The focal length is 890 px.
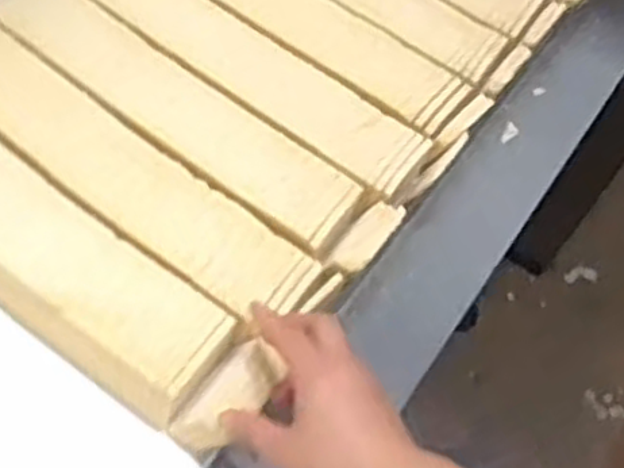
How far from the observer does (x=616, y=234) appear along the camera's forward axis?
1897 millimetres

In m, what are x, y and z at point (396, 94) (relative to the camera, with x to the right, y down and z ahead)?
(0.073, -0.121, 0.792)

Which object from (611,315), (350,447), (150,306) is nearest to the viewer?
(350,447)

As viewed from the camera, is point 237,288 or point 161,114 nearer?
point 237,288

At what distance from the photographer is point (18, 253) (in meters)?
0.616

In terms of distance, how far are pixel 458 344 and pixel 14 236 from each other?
1.212 m

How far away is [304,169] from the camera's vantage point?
72.4cm

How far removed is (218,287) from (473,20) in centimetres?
39.7

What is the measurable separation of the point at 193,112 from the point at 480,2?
0.320 meters

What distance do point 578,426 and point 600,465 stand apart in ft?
0.267

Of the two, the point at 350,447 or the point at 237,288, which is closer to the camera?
the point at 350,447

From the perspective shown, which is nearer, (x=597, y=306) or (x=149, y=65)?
(x=149, y=65)

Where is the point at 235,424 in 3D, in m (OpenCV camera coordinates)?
(-0.050, 0.124, 0.573)

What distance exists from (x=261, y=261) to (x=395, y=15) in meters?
0.313

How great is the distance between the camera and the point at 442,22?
0.855 m

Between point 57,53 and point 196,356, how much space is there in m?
0.300

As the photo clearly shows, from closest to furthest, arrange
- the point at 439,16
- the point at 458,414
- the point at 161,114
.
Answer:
the point at 161,114 → the point at 439,16 → the point at 458,414

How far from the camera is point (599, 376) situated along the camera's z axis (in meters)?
1.789

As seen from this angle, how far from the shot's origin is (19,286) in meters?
0.608

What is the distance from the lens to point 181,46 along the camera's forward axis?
78.0 cm

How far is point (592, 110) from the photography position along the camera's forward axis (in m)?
0.891

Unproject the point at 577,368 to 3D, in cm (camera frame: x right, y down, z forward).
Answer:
(52.1, 26.5, 178.2)

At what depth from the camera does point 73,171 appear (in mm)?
669
